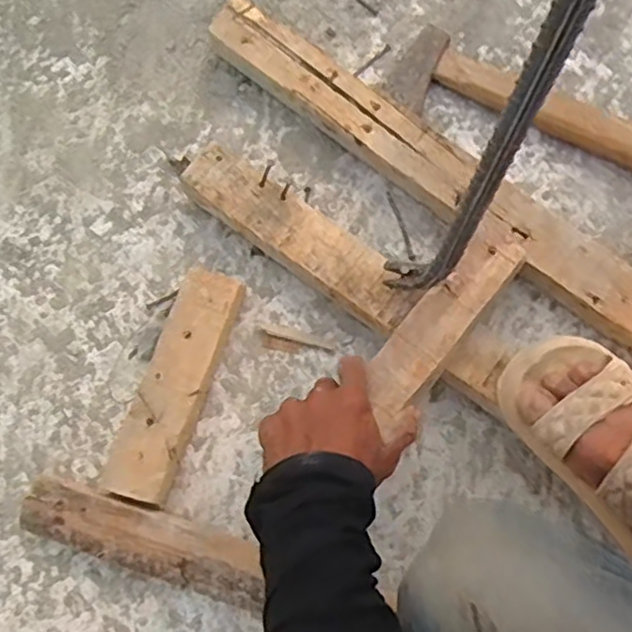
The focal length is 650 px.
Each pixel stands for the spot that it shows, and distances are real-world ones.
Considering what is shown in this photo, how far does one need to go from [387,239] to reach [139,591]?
0.398 metres

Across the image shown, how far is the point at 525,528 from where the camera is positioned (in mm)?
397

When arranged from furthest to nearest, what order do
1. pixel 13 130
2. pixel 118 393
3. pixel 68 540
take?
pixel 13 130
pixel 118 393
pixel 68 540

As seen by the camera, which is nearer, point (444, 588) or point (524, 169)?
point (444, 588)

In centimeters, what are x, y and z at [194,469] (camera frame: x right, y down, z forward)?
(-11.1, 14.0, 59.8)

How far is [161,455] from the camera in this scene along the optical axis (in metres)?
0.568

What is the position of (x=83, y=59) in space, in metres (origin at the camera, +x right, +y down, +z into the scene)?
(-0.255, -0.281, 0.718)

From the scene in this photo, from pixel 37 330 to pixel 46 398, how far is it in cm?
6.8

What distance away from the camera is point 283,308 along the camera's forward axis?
636mm

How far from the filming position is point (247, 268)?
2.134ft

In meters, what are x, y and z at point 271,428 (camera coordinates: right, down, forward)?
(-0.033, 0.083, 0.485)

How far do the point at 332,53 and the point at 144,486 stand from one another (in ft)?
1.593

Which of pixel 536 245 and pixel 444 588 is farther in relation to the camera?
pixel 536 245

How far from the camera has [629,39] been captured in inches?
27.74

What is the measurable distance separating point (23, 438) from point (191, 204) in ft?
0.910

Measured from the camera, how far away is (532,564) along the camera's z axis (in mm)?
370

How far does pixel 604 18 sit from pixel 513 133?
42.6cm

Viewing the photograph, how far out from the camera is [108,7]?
2.415ft

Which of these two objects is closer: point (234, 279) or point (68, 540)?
point (68, 540)

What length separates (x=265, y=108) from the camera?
0.694m

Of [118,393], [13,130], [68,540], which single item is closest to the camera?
[68,540]

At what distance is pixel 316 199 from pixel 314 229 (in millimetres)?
65

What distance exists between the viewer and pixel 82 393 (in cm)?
62.5
